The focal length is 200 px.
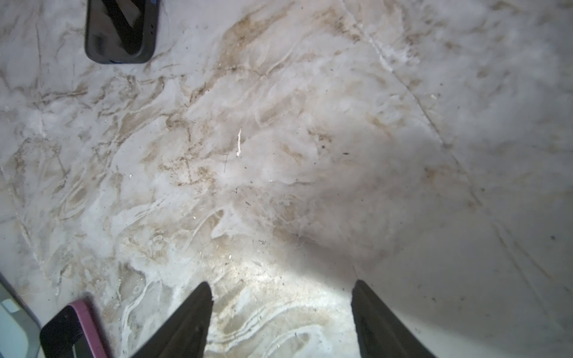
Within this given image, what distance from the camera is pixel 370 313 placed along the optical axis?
76 millimetres

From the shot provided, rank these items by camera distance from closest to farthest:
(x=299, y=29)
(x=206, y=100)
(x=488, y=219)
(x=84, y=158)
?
1. (x=488, y=219)
2. (x=299, y=29)
3. (x=206, y=100)
4. (x=84, y=158)

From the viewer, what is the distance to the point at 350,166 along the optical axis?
120 millimetres

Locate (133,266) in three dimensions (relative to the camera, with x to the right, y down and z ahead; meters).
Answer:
(-0.130, 0.072, 0.174)

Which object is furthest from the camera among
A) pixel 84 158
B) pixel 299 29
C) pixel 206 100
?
pixel 84 158

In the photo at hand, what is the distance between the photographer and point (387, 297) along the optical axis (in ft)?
0.370

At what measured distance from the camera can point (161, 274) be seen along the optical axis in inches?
6.45

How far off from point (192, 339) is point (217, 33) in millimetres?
177

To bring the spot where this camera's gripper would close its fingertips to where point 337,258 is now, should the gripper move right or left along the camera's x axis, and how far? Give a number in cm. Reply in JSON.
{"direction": "right", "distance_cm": 3.4}

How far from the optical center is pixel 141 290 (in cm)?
17.0

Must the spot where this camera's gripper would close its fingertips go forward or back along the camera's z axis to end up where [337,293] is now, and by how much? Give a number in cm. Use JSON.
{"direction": "forward", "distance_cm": 2.7}

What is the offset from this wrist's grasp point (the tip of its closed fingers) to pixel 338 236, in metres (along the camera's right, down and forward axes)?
(0.035, -0.017, 0.027)

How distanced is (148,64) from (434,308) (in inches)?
10.27

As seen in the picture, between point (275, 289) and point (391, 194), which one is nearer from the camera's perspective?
point (391, 194)

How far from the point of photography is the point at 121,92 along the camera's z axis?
0.601ft

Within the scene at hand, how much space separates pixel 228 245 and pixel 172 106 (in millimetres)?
114

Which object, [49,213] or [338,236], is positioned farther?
[49,213]

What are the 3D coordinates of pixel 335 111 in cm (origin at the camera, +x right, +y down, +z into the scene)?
(3.2, -3.8, 12.4)

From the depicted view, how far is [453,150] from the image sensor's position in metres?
0.105

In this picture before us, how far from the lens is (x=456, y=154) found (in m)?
0.104

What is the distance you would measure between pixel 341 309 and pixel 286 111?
12.0 cm

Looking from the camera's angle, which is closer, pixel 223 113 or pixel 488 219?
pixel 488 219

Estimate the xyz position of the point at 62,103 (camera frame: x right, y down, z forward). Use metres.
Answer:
(-0.231, -0.073, 0.210)

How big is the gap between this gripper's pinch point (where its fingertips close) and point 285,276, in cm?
3.8

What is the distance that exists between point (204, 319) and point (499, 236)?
144 millimetres

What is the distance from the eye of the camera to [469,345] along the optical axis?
101mm

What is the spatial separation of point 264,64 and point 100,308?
0.248 metres
